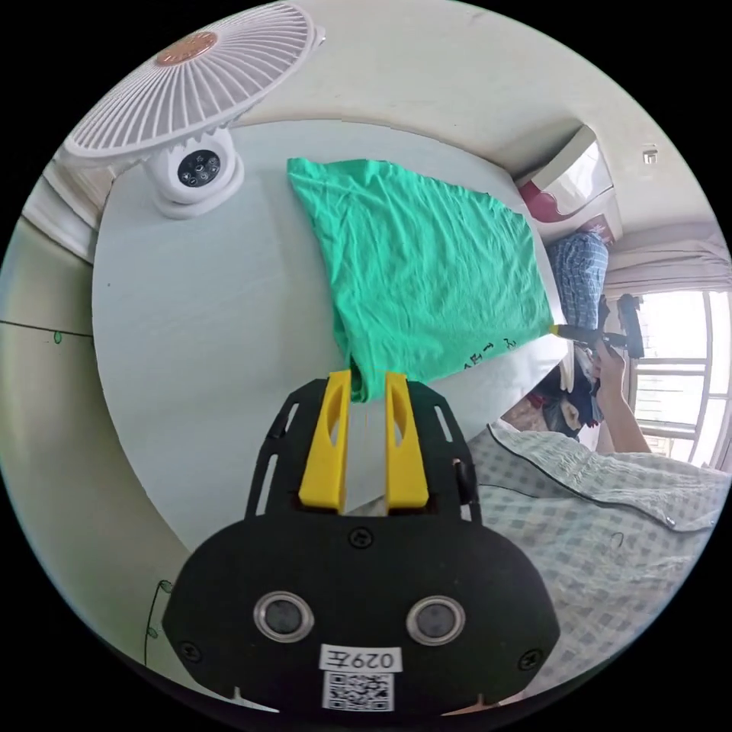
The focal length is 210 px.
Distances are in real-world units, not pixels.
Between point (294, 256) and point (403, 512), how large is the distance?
0.896 feet

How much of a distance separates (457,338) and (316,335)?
0.214 m

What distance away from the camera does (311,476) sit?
67 millimetres

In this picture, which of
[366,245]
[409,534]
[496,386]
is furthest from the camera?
[496,386]

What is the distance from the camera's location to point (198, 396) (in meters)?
0.198

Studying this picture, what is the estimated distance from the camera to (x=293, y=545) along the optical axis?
4.3 cm

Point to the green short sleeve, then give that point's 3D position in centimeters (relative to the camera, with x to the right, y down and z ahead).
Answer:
(426, 274), at (8.7, -14.7, 29.7)

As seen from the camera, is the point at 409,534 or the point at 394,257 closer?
the point at 409,534

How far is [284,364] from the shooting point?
9.22 inches

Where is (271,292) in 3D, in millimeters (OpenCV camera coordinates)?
(-113, -93, 225)

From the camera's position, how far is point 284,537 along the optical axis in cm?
4.4

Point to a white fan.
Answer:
(191, 84)

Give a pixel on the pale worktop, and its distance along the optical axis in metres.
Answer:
(206, 335), 0.199 metres

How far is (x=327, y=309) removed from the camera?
9.86 inches

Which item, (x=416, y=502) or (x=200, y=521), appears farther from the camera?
(x=200, y=521)

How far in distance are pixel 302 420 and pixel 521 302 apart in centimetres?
51.8

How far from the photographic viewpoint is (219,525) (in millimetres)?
203

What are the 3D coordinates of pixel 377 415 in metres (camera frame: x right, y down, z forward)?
(0.012, 0.057, 0.283)

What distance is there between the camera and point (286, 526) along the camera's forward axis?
0.154 feet

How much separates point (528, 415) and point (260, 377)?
114.7 cm
